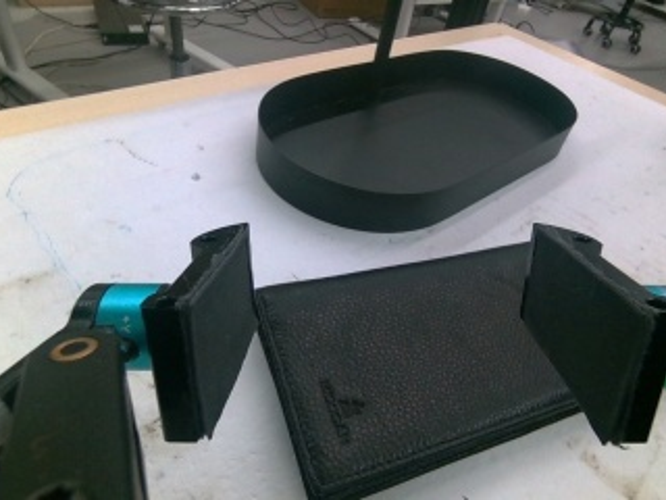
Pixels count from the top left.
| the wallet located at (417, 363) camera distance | 193 millimeters |
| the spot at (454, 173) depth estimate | 334 millimeters |
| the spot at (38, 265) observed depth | 223 millimeters |
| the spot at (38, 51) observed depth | 1718 millimeters |
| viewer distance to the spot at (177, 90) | 381 millimeters |
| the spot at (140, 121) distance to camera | 327 millimeters |
